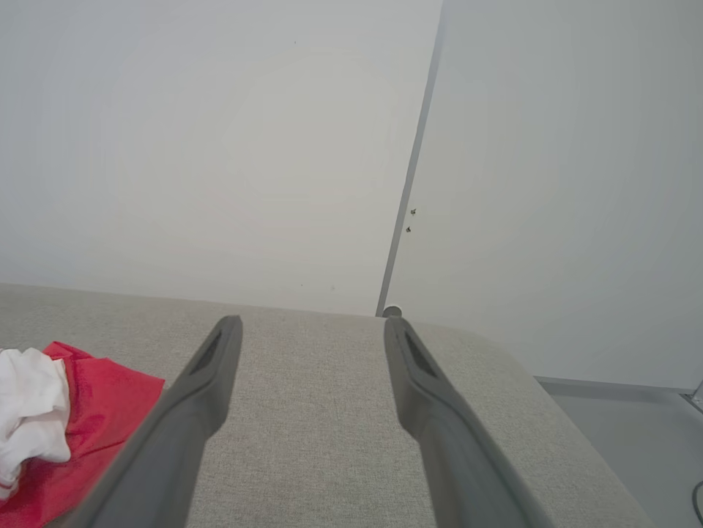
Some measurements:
Subtracting the depth of pixel (356,379) from that of pixel (168,102) gives 18.6 cm.
A string stretched from pixel (452,57) to pixel (178,360) would measure 64.4 cm.
The z-distance from the camera to pixel (178,360) is 35.3 cm.
Between pixel (636,199) and pixel (398,199), the lens is nearest to pixel (398,199).
The 3D distance between pixel (145,171) and pixel (168,102) comes to 12.3 cm.
The estimated depth of pixel (145,171) from the camera is 60.2 cm.
Pixel (452,57) has a depth from the camera of 65.4 cm.
